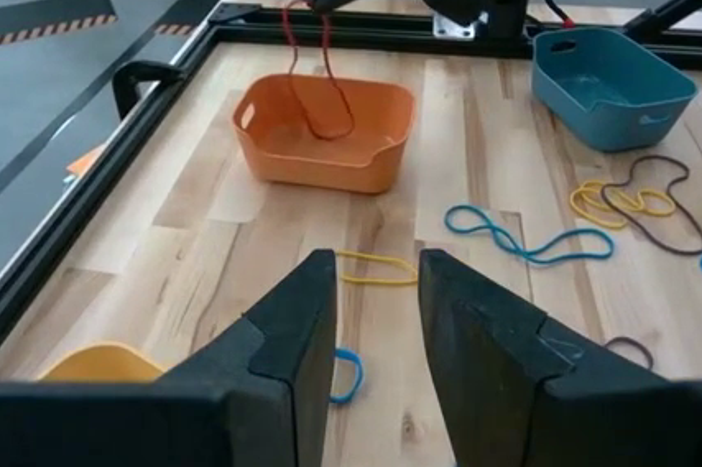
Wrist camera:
The Euclidean distance from the orange basket at pixel (316, 166) to the teal basket at pixel (618, 112) measures 27.4 cm.
The camera's distance to the orange basket at pixel (316, 166) comes out to 45.2 cm.
The teal basket at pixel (618, 112) measures 16.2 cm across.
